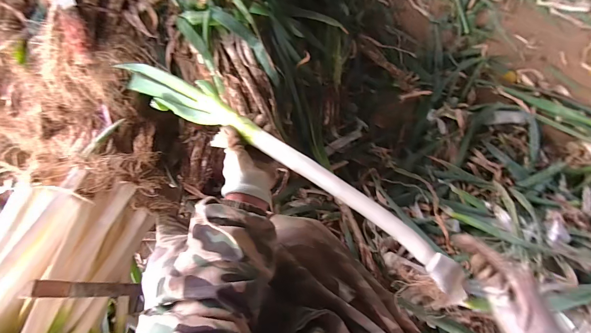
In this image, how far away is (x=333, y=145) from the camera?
3.031 feet

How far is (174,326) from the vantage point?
0.962 feet

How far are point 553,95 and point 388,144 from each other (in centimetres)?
60.5

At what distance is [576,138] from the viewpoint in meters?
0.944

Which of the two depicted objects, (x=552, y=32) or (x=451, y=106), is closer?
(x=451, y=106)

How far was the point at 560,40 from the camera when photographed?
109.8cm

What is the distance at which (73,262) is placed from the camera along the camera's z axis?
0.534 metres

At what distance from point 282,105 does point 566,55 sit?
1.090m

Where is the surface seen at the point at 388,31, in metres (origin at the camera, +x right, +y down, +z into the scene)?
(0.376, -0.548, 1.178)

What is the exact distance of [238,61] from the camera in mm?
725

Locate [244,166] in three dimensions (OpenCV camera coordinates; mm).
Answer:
(-72, 0, 413)

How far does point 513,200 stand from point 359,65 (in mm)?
650

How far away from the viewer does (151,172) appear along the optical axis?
65.2 centimetres

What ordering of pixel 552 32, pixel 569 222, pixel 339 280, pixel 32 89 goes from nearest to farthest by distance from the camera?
pixel 339 280, pixel 32 89, pixel 569 222, pixel 552 32

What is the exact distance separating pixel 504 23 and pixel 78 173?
150.2 cm

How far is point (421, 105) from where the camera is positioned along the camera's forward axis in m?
1.004

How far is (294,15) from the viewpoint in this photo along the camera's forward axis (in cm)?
88.2

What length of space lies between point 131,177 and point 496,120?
43.41 inches

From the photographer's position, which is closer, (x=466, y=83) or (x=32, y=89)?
(x=32, y=89)

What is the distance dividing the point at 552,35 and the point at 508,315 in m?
1.273

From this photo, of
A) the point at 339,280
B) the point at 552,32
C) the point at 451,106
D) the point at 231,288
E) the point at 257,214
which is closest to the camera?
the point at 231,288

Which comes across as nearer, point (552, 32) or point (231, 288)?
point (231, 288)

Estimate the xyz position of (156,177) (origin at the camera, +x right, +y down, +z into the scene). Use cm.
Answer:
(-31.6, 2.5, 66.1)
